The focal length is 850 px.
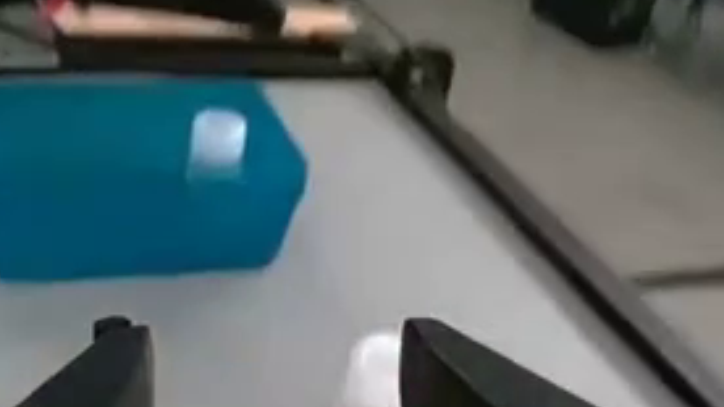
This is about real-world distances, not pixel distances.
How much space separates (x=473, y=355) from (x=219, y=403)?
345mm

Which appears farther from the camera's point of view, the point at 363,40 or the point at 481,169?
the point at 363,40

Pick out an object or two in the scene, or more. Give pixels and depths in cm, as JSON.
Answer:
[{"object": "pale bottle", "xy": [219, 143], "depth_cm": 52.4}]

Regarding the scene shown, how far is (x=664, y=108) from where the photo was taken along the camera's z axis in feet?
11.683

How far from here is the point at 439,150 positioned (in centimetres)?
72.3

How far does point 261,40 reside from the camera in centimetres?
81.9

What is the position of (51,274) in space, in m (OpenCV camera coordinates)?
(-0.177, 0.040, 0.466)

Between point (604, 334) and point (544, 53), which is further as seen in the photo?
point (544, 53)

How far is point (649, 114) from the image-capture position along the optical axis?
3.503m

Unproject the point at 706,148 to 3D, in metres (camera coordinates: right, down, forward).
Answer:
(1.214, -0.195, 3.310)

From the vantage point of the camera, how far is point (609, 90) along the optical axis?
3.625m

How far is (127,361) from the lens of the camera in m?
0.086

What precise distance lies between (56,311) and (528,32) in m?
3.829

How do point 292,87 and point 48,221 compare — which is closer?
point 48,221

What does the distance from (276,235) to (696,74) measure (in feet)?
12.496

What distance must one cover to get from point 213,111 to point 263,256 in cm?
10.2

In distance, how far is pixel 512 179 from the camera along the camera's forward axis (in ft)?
2.210

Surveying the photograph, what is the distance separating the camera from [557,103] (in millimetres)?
3411
